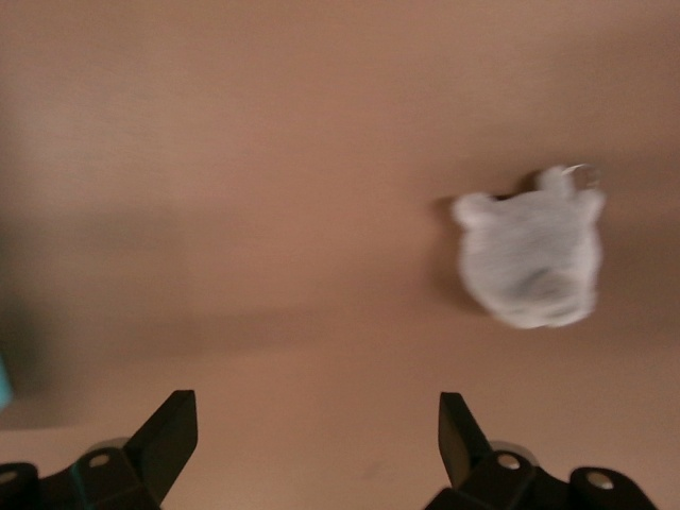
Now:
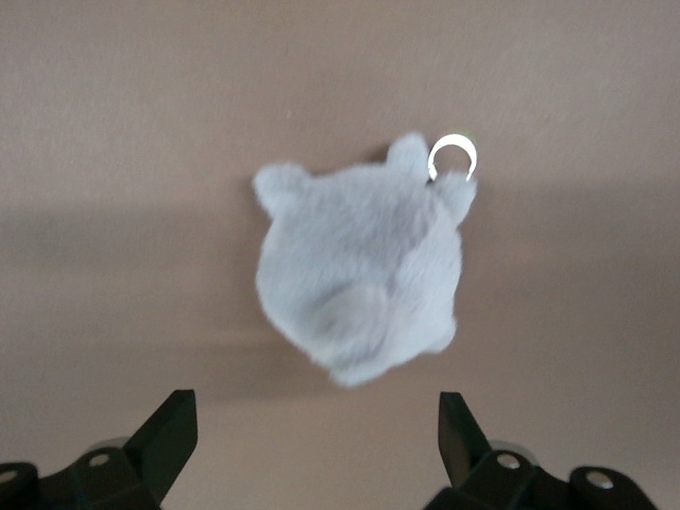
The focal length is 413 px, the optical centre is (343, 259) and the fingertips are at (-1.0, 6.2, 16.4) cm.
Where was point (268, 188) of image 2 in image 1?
[467, 211]
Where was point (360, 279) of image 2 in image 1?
[550, 266]
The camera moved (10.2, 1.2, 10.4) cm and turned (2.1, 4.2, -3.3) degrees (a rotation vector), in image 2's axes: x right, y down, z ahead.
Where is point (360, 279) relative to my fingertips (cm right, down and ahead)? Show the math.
In image 1: (550, 266)
Lens distortion: small
Corrected for the turn = (550, 266) rotated by (-2.1, -4.2, 3.3) degrees = (513, 291)
Shift in x = 513 - 360 = 153 px
Pixels from centre = 513 - 343 = 170 px
Depth = (focal length * move right - pixels from centre * move ahead) / shift = (413 * 10.2 - 170 * 10.4) / 153 = (4212.6 - 1768) / 153 = 2444.6 / 153 = 16.0 cm
Right of the camera = (x - centre x) * depth / focal length = (360 - 343) * 16.0 / 413 = 0.7 cm
Down from the camera = (y - centre y) * depth / focal length = (279 - 259) * 16.0 / 413 = 0.8 cm
Offset = (right, down, depth) - fingertips = (0.7, 0.8, 16.0) - (-1.0, 6.2, 16.4) = (1.7, -5.4, -0.4) cm
Between the fingers? no
